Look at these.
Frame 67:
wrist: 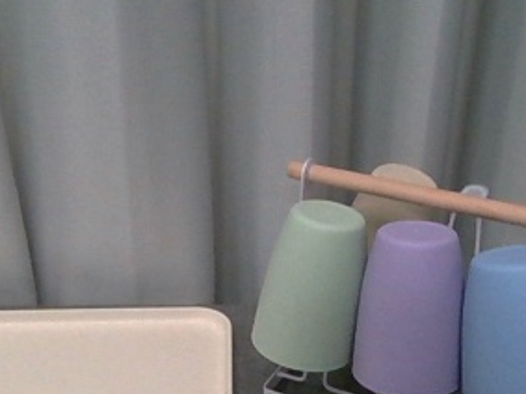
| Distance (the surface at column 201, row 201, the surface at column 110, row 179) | 8.7 centimeters. |
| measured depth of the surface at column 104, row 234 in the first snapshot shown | 68.4 centimeters. |
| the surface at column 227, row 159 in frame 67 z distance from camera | 69.7 centimeters. |
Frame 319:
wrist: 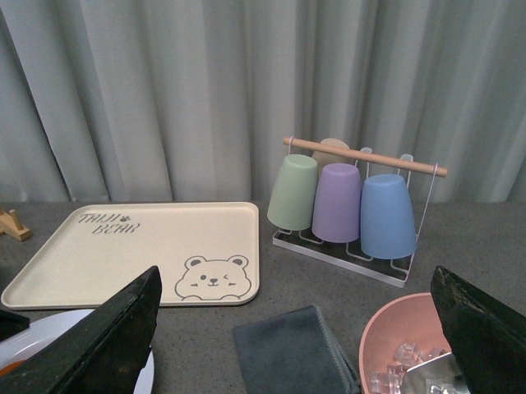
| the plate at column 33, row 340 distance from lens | 39.6 centimeters. |
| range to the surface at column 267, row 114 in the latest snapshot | 65.3 centimeters. |
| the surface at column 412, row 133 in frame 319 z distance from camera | 68.2 centimeters. |
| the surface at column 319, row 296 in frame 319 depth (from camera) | 48.7 centimeters. |
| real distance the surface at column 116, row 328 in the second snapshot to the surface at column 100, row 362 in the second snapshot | 0.7 centimeters. |
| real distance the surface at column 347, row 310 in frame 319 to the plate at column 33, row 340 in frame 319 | 40.5 centimeters. |
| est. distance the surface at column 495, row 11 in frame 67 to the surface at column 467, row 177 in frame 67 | 15.2 centimeters. |
